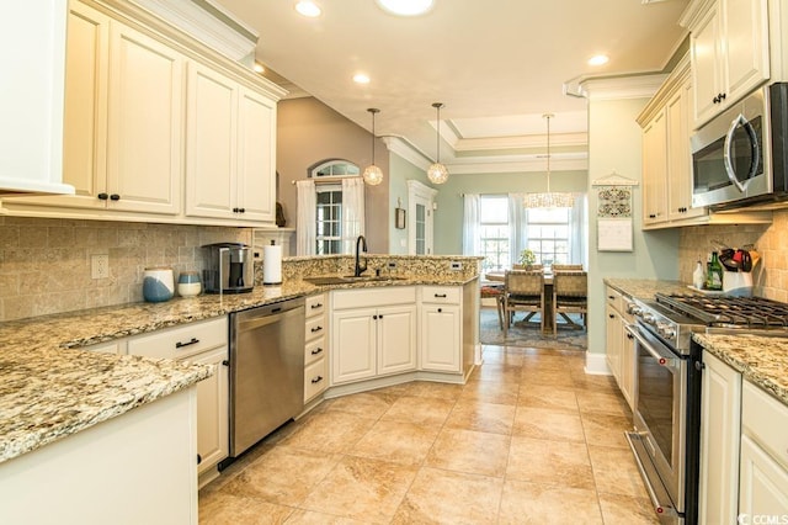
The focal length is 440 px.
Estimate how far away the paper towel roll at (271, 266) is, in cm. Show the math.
Endpoints: (272, 243), (272, 284)
True size ≈ 31.6 cm
Apparent size = 284 − 243 = 41 px
Depth = focal length × true size / apparent size = 440 × 31.6 / 41 = 339.1 cm
